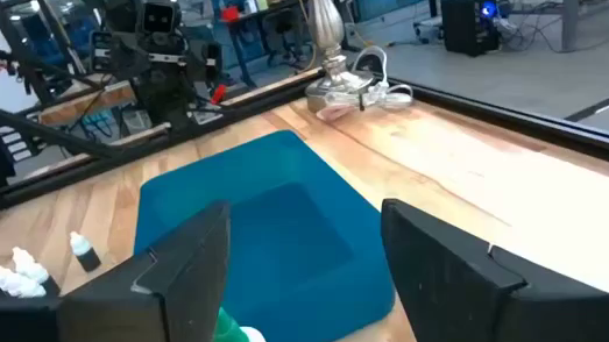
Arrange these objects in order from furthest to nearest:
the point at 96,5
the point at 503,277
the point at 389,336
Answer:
1. the point at 96,5
2. the point at 389,336
3. the point at 503,277

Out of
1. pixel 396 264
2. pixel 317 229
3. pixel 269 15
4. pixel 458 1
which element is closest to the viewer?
pixel 396 264

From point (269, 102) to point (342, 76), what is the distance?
174 millimetres

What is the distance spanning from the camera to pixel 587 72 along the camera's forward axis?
8.398 feet

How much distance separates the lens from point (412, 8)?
473.0 centimetres

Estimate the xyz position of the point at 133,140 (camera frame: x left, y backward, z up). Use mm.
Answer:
(350, -748, 63)

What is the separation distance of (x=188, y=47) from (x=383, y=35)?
14.218 feet

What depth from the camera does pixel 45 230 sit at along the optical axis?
0.53 meters

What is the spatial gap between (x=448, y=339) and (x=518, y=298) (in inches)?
0.88

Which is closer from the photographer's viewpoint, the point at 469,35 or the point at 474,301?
the point at 474,301

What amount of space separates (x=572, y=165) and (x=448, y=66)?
3.21 meters

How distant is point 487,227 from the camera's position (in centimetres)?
32.9

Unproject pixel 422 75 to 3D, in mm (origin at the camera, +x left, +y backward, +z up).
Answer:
(-997, -3281, 823)

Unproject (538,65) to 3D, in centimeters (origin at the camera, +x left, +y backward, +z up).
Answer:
(-171.9, -287.3, 77.9)

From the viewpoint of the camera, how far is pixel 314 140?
0.57 m

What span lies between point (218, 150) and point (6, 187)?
43.0 centimetres

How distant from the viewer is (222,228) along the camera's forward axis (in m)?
0.09

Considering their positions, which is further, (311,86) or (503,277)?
(311,86)

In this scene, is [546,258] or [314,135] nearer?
[546,258]

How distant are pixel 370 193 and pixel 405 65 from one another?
3465 millimetres

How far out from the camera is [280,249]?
36.5 cm

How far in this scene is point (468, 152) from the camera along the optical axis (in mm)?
436

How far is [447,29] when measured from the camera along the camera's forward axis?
3597mm
